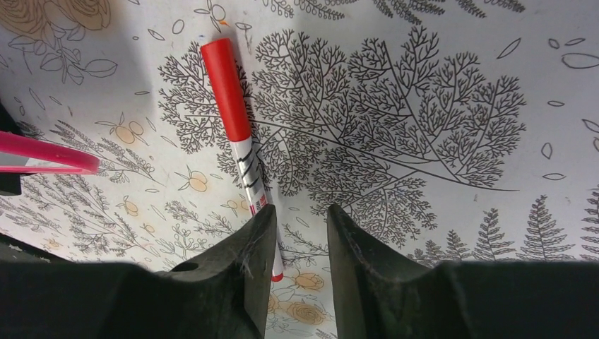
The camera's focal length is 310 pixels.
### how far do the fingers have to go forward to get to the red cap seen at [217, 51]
Around 1.1in

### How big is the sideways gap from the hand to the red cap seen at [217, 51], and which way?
Left 1.2in

